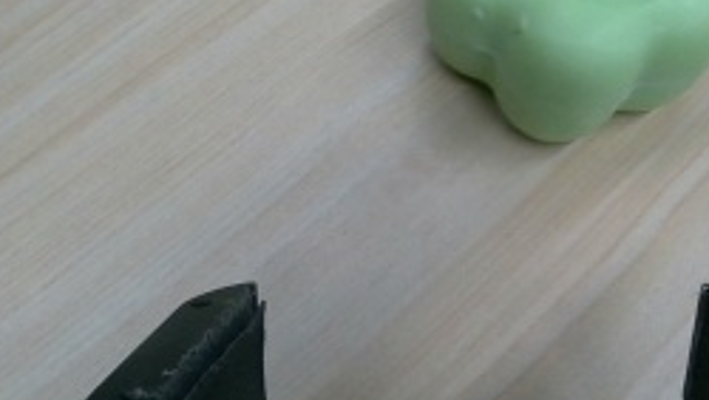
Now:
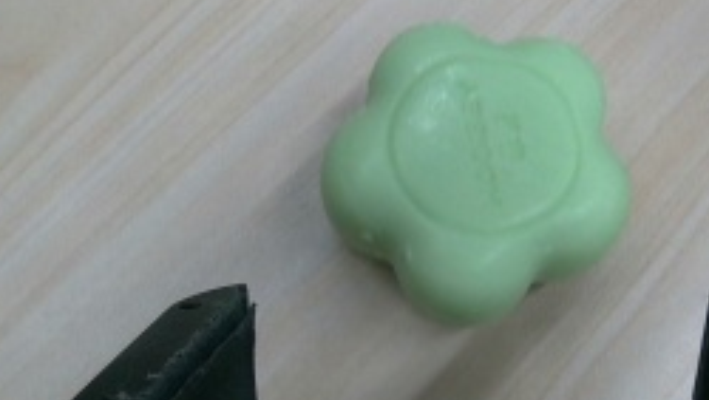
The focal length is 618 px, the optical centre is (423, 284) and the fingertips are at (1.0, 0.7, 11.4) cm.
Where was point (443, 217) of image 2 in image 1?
out of view
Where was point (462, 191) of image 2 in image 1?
out of view
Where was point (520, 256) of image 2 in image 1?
[635, 31]
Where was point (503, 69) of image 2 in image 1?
out of view
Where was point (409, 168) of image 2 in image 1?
out of view
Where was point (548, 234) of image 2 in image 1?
[664, 12]
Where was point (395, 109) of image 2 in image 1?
out of view
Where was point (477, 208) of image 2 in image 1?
out of view
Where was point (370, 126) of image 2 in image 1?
out of view
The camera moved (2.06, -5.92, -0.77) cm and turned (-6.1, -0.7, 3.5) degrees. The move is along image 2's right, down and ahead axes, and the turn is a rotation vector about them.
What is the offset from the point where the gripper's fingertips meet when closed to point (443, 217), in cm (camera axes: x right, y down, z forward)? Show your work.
Same point in image 1: out of view, so can't triangulate
Estimated depth ≈ 12.0 cm
Right of the camera = (x - centre x) · depth / focal length = (443 - 423) · 12.0 / 618 = 0.4 cm
Down from the camera = (y - centre y) · depth / focal length = (217 - 284) · 12.0 / 618 = -1.3 cm
From the fingertips = (right, down, depth) - fingertips = (0.4, -1.3, 12.0) - (1.0, 0.7, 11.4) = (-0.6, -2.0, 0.6) cm
If I closed now, would that point be between the fingertips? maybe
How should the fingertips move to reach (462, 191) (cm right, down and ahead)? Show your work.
Same point in image 1: out of view, so can't triangulate
Estimated depth ≈ 12.0 cm
Right of the camera = (x - centre x) · depth / focal length = (462 - 423) · 12.0 / 618 = 0.8 cm
Down from the camera = (y - centre y) · depth / focal length = (191 - 284) · 12.0 / 618 = -1.8 cm
From the fingertips = (right, down, depth) - fingertips = (0.8, -1.8, 12.0) - (1.0, 0.7, 11.4) = (-0.2, -2.5, 0.6) cm
If I closed now, would that point be between the fingertips? no
